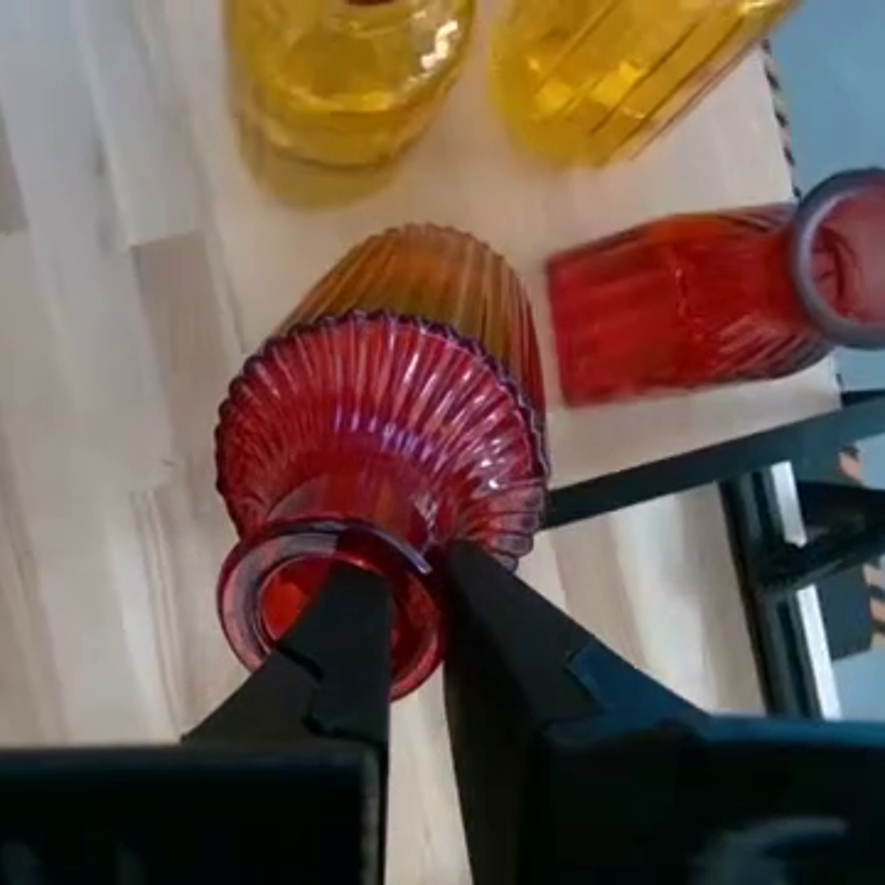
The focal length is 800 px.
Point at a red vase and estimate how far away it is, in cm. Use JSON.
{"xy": [382, 458], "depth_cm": 11.8}
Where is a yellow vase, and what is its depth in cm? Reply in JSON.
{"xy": [605, 62], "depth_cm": 21.1}
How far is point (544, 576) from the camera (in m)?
0.42
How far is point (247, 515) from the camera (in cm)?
13.3
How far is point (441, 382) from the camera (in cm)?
12.1
